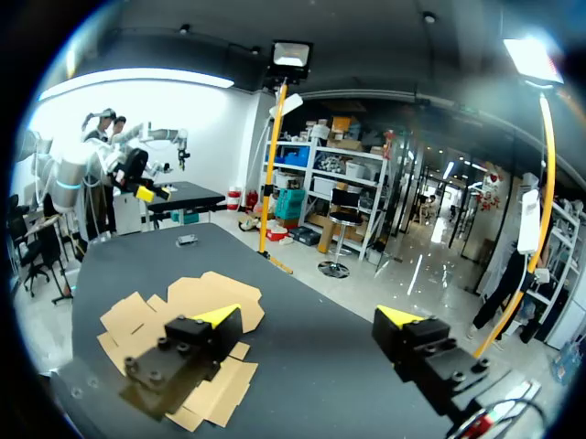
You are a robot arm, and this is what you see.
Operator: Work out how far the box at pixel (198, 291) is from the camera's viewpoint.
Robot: The camera is 43.2 cm from the box at pixel (198, 291).
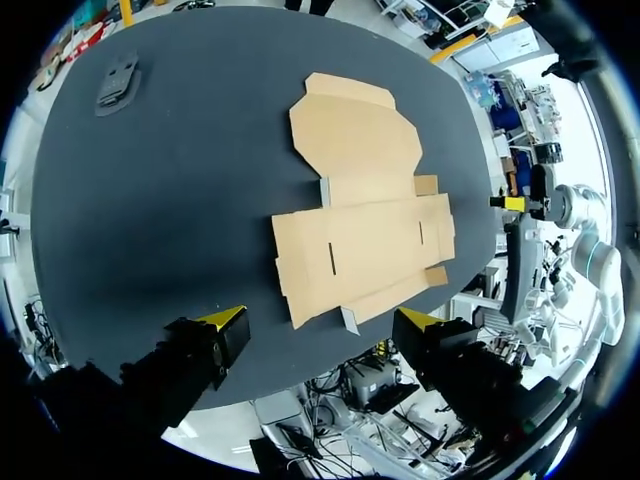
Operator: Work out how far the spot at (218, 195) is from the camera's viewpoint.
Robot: The camera is 22.0 cm from the spot at (218, 195).
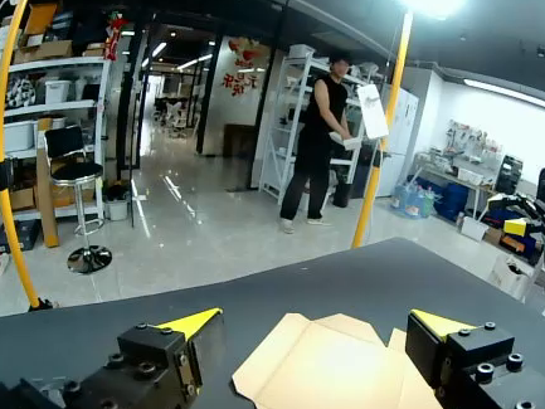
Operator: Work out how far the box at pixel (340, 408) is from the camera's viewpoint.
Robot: The camera is 25.0 cm from the box at pixel (340, 408).
